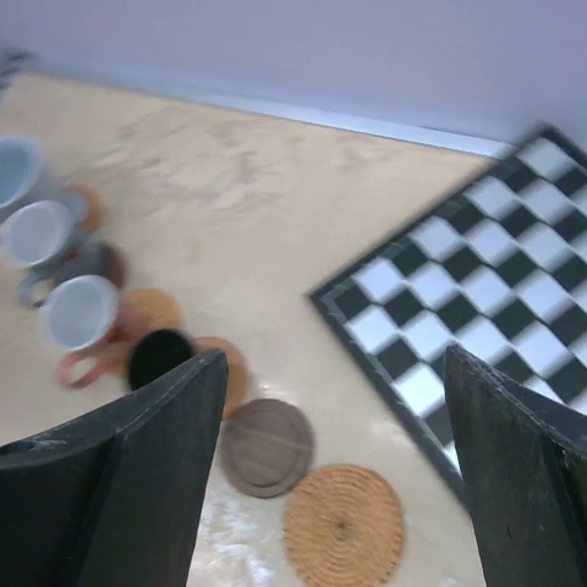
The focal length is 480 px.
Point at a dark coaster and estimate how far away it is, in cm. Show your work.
Pixel: (267, 445)
Endpoints: (251, 495), (282, 401)
Apparent span = sqrt((282 - 251)^2 + (495 - 401)^2) = 99 px
Actual span ≈ 8.8 cm
Depth = focal length * actual span / apparent span = 480 * 8.8 / 99 = 42.7 cm
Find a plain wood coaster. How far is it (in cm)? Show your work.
Pixel: (343, 513)
Endpoints: (284, 525), (404, 525)
Apparent span = 404 - 284 = 120 px
Actual span ≈ 10.5 cm
Depth = focal length * actual span / apparent span = 480 * 10.5 / 120 = 42.0 cm
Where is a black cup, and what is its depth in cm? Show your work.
Pixel: (160, 351)
Endpoints: (127, 371), (185, 336)
Apparent span = sqrt((185 - 127)^2 + (371 - 336)^2) = 68 px
Actual span ≈ 5.5 cm
Depth = focal length * actual span / apparent span = 480 * 5.5 / 68 = 38.8 cm
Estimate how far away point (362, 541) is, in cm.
41.0
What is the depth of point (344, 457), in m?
0.439
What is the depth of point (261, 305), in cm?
50.2
